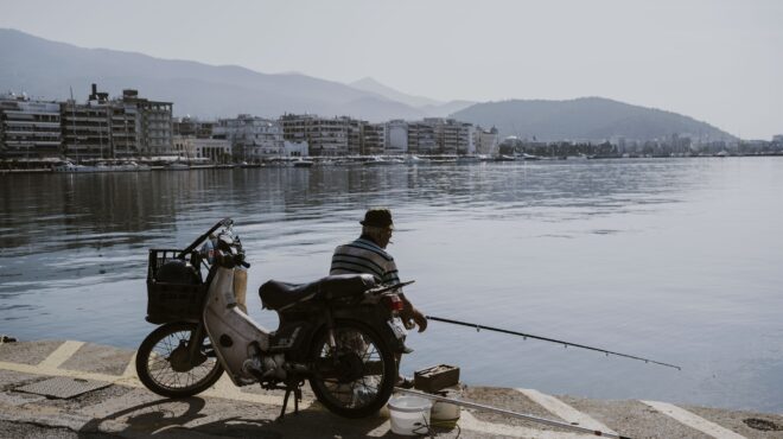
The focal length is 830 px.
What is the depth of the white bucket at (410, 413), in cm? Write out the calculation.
Edges: (387, 405), (432, 405)
Physical size ≈ 32.0 cm
Size in the image = 432 - 387 = 45 px
Distance from the camera = focal length · physical size / size in the image = 830 · 32.0 / 45 = 590.2 cm
